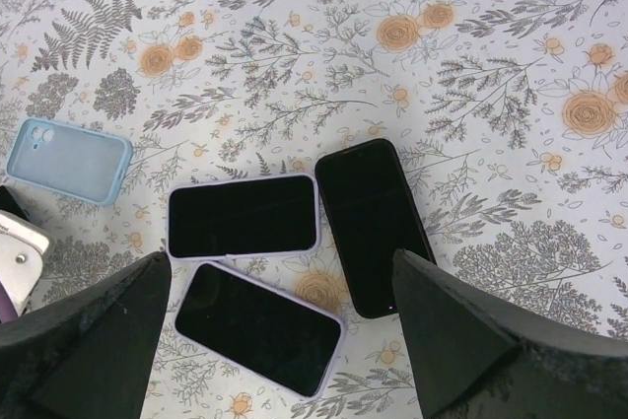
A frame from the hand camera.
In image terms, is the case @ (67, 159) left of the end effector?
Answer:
yes
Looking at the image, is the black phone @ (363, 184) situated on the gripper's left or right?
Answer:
right
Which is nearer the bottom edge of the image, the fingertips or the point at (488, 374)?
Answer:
the point at (488, 374)
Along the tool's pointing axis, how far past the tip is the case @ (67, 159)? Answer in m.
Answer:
0.264 metres
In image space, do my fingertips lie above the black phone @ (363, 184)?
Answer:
no
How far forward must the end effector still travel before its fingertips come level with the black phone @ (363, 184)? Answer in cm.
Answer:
17.9 centimetres
